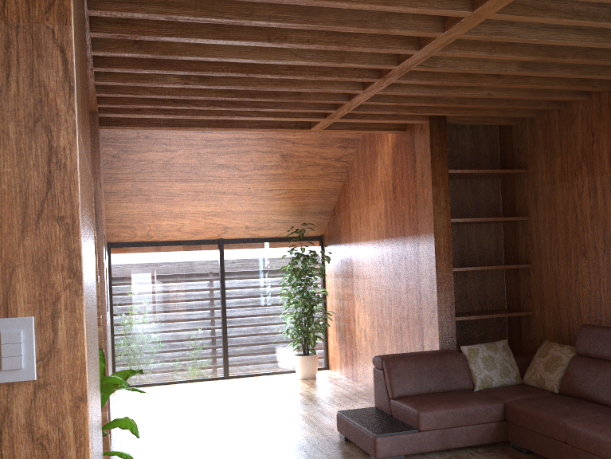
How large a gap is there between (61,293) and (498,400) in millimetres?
3642

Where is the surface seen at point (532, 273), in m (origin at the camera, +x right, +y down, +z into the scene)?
(1.81, 0.35, 5.52)

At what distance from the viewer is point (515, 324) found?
5.79 m

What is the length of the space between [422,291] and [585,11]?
282 cm

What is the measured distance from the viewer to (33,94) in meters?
1.46

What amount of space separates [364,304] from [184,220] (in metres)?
2.11

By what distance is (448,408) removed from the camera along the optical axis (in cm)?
437

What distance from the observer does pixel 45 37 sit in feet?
4.82

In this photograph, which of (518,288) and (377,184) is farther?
(377,184)

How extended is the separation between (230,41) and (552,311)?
3303mm

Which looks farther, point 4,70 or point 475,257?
point 475,257

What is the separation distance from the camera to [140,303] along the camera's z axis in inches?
302

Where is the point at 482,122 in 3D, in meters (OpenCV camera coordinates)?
(1.39, -0.84, 5.51)

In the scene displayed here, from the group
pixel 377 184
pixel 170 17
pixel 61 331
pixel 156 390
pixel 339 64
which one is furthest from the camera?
pixel 156 390

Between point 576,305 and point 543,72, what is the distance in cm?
182

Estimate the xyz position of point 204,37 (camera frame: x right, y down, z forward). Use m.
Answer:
(-0.46, -0.87, 3.29)

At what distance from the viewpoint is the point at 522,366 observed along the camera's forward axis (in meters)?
5.14

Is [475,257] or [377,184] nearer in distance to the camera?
[475,257]

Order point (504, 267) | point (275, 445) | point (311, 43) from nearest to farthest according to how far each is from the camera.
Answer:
point (311, 43) < point (275, 445) < point (504, 267)

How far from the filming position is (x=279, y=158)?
22.7 ft

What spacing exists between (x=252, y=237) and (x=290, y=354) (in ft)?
4.61

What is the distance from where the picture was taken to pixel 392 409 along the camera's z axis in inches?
186

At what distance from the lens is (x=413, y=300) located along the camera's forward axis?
5730mm
